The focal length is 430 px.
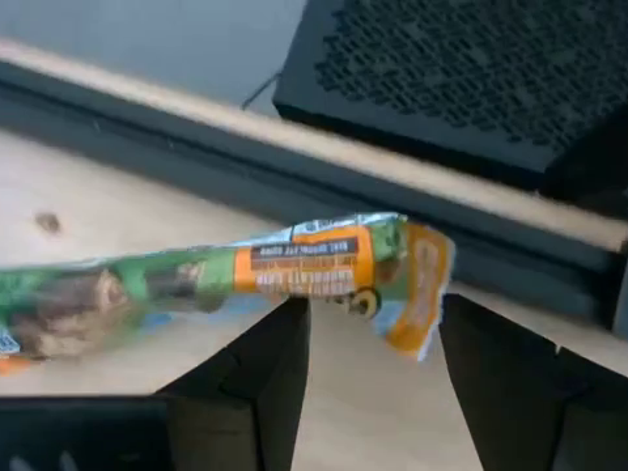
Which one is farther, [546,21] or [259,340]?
[546,21]

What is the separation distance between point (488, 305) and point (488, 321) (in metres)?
0.034

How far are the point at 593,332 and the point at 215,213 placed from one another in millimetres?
114

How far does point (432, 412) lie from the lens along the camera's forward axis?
116 millimetres

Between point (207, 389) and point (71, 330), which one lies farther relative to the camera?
point (71, 330)

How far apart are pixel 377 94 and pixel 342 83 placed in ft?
0.038

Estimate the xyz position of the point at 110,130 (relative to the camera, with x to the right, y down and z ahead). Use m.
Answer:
(-0.066, -0.034, 0.141)

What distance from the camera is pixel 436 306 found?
103 millimetres

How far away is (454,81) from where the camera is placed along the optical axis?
129mm

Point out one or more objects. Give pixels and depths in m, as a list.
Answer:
- black frame rail (306, 161): 0.126 m
- green-and-orange bar (189, 291): 0.101 m

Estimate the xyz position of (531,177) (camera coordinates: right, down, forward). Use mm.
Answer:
(64, -17, 121)

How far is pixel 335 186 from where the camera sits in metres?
0.126

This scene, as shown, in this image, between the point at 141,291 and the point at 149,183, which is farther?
the point at 149,183

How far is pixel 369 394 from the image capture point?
0.392 feet

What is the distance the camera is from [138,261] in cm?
10.5

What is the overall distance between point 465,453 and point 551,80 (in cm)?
11.2

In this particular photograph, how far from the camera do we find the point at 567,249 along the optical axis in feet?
0.357

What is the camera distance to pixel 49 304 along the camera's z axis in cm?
10.4
